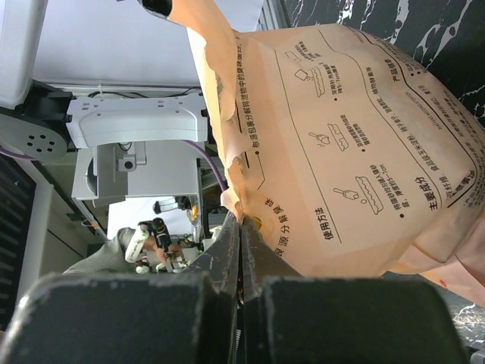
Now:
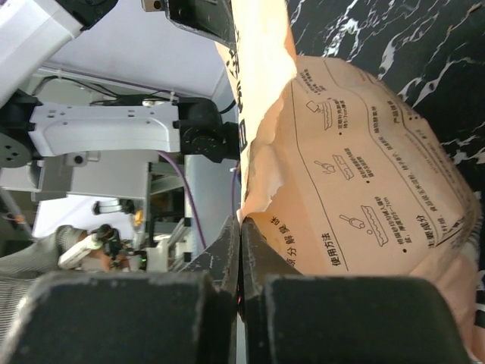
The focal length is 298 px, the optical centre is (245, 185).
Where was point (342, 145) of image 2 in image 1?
[338, 112]
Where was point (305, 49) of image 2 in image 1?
[320, 18]
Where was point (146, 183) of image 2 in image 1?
[197, 179]
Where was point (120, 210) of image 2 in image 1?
[178, 207]
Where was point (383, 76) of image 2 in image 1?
[399, 31]
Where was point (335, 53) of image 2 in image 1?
[349, 16]
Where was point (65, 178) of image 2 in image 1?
[120, 183]
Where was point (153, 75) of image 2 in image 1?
[182, 74]
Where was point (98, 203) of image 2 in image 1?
[157, 203]
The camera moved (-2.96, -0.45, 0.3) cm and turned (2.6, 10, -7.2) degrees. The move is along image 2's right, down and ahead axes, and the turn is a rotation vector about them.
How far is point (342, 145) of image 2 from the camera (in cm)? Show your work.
In image 1: (338, 112)
Lens distortion: small
With the camera's turn undone = (338, 112) rotated by (-2.6, -10, 7.2) degrees = (290, 137)
Shift in x = 290 - 342 = -52 px
Pixels from centre = 290 - 245 = 45 px
Depth = (focal length * move right - pixels from centre * move ahead) / shift = (298 * (-2.96) - 45 * 0.3) / (-52) = (-882.08 - 13.5) / (-52) = -895.58 / (-52) = 17.2 cm
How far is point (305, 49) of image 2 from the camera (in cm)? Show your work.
In image 1: (320, 18)
Lens distortion: small
With the camera's turn undone = (320, 18) rotated by (-2.6, -10, 7.2) degrees = (284, 47)
Shift in x = 284 - 305 = -21 px
Pixels from centre = 284 - 245 = 39 px
Depth = (focal length * move right - pixels from centre * move ahead) / shift = (298 * (-2.96) - 39 * 0.3) / (-21) = (-882.08 - 11.7) / (-21) = -893.78 / (-21) = 42.6 cm
